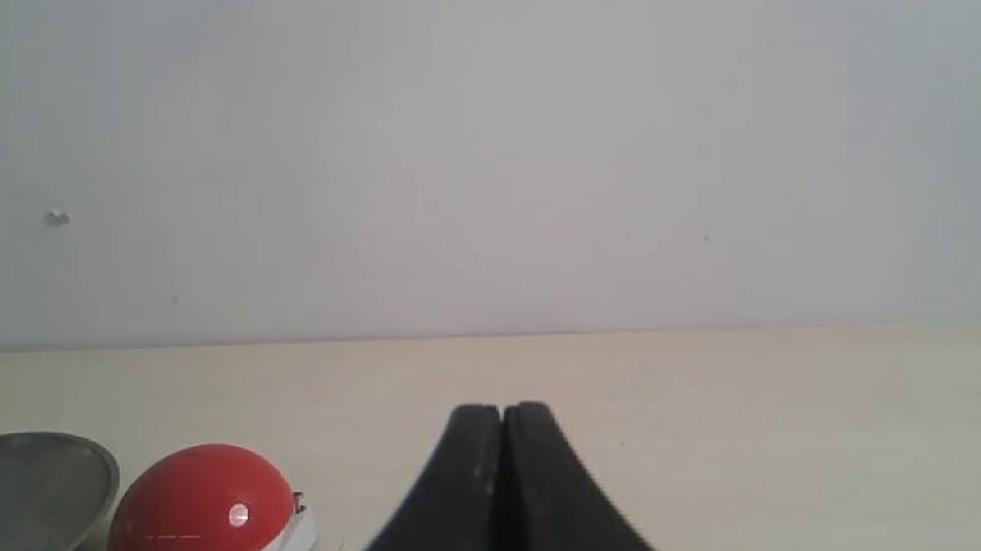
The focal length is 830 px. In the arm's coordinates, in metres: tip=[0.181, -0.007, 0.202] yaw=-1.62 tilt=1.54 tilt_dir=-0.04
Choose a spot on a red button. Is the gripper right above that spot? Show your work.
Red button: pixel (213, 502)
Going straight down, the gripper lands: below the picture
Gap right in the picture ≈ -0.147 m
Gap up in the picture ≈ 0.227 m
Picture right, in the arm's axes = (cos(yaw), sin(yaw)) = (cos(-1.62), sin(-1.62)) = (-0.049, -0.999)
Picture up, in the arm's axes = (-sin(yaw), cos(yaw)) = (0.999, -0.049)
Move = gap right * picture right + gap up * picture up = -0.147 * (-0.049, -0.999) + 0.227 * (0.999, -0.049) = (0.234, 0.136) m
New position = tip + move = (0.181, -0.007) + (0.234, 0.136) = (0.415, 0.129) m
Length of the move = sqrt(0.234^2 + 0.136^2) = 0.271 m
Lined up (within 0.02 m)? 0.271 >= 0.02, so no
